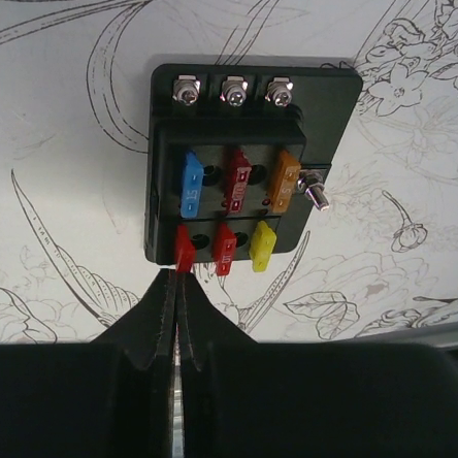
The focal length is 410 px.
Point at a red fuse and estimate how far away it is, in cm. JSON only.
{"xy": [225, 240], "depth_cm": 14.1}
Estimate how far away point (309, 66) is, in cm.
13.2
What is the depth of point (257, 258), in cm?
15.1
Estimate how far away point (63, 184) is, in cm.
14.6
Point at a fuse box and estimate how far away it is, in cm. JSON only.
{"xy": [246, 137], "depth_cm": 12.2}
